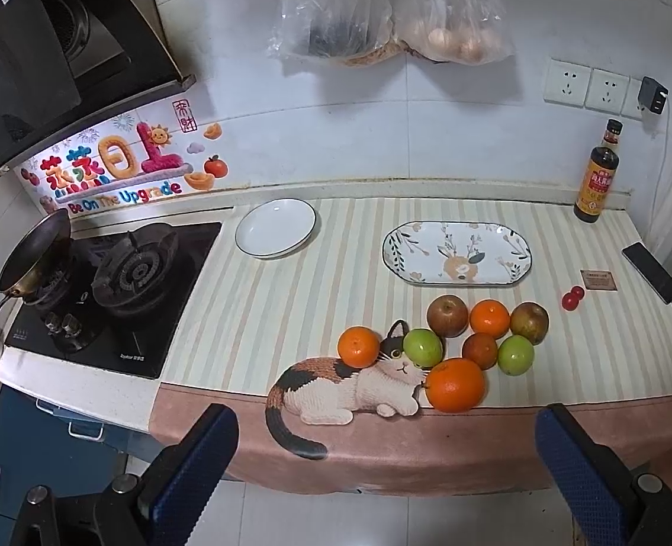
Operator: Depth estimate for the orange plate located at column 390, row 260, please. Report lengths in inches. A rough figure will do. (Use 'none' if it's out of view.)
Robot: none
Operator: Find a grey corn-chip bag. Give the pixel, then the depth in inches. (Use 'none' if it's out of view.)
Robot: none
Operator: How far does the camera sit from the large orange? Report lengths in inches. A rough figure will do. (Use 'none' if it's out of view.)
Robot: About 17 inches.
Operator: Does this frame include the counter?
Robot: Yes.
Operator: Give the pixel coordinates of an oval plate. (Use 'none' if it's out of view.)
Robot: column 456, row 236
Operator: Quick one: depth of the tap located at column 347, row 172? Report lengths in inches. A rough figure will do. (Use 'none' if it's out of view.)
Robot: none
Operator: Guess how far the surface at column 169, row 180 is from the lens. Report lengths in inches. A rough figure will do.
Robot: About 34 inches.
